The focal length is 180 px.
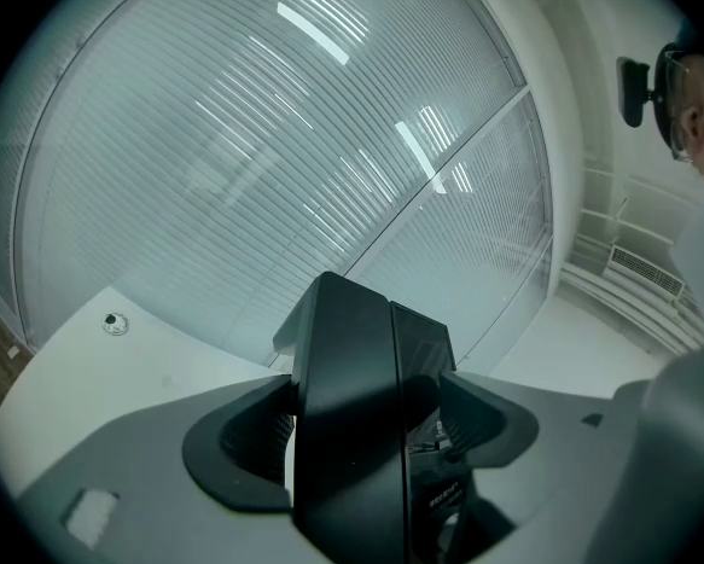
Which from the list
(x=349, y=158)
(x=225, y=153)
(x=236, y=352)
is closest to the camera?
(x=225, y=153)

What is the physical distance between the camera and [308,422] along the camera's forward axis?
0.067 m

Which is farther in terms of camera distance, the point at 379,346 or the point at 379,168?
the point at 379,168

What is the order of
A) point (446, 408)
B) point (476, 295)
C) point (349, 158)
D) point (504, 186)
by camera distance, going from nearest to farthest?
point (446, 408) → point (349, 158) → point (504, 186) → point (476, 295)

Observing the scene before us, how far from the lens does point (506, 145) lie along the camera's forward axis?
493 mm

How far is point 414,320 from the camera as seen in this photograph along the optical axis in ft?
0.398

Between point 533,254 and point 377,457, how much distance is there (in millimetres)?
1506

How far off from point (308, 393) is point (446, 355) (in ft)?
0.338

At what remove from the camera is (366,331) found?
102mm

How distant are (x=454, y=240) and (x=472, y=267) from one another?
0.660 ft

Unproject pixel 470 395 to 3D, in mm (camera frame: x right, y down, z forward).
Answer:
(52, 51, 63)

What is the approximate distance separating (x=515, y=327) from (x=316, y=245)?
6.157ft

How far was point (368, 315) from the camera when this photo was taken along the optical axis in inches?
4.20

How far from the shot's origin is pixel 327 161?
0.361 m

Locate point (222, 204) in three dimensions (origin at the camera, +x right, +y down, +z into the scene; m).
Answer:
(-0.270, -0.161, 0.326)

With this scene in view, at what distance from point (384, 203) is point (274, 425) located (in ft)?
1.574

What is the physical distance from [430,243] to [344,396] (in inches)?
22.45

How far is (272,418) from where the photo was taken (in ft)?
0.226

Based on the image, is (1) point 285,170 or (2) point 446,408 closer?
(2) point 446,408

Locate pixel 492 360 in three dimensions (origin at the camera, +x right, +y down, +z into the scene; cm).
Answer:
(131.8, 74.5, 135.9)

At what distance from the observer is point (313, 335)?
89 mm

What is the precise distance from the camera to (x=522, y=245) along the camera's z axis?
803 mm

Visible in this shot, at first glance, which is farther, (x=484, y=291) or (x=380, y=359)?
(x=484, y=291)
